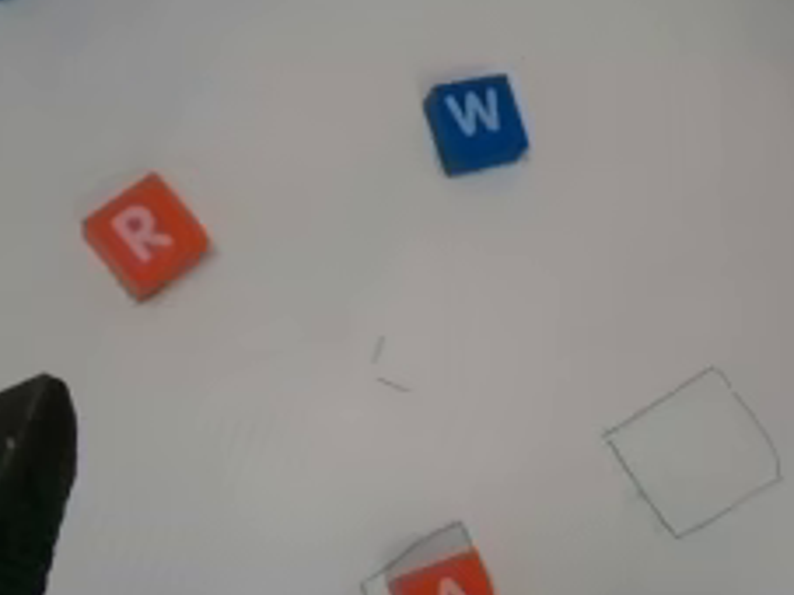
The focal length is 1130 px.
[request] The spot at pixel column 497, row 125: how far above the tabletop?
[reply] Approx. 1.6 cm
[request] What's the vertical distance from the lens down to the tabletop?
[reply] Approx. 37.3 cm
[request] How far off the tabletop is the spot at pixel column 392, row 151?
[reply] Approx. 0.0 cm
